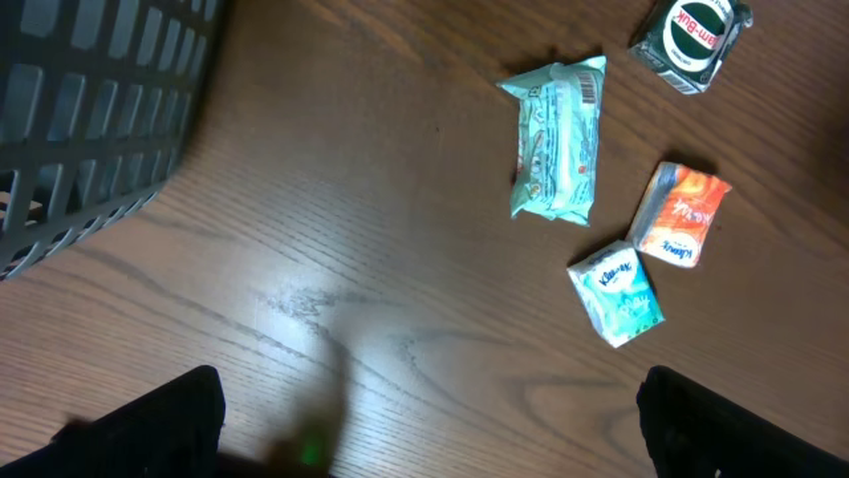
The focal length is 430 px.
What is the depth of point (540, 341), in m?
0.381
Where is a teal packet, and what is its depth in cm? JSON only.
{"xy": [555, 90], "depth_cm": 30.0}
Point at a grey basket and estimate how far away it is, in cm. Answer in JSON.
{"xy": [104, 59], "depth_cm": 16.9}
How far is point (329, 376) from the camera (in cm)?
37.2
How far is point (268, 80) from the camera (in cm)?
31.6
